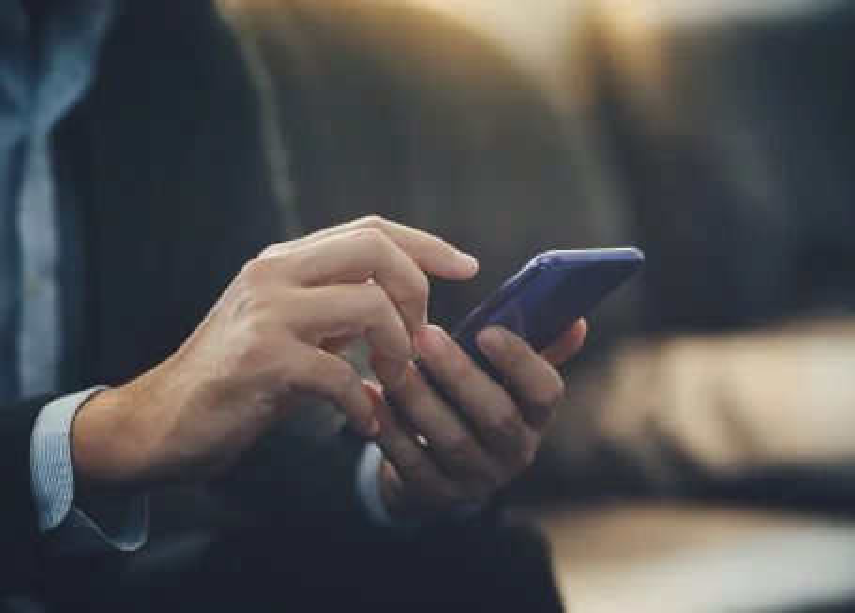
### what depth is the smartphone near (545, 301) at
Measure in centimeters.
59.0 centimeters.

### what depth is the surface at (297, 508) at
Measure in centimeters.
74.1 centimeters.

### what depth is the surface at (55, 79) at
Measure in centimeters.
72.0 centimeters.

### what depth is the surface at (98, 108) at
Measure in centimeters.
73.5 centimeters.

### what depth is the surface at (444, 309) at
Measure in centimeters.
81.4 centimeters.

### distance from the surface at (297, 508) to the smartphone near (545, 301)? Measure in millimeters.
218 millimeters.

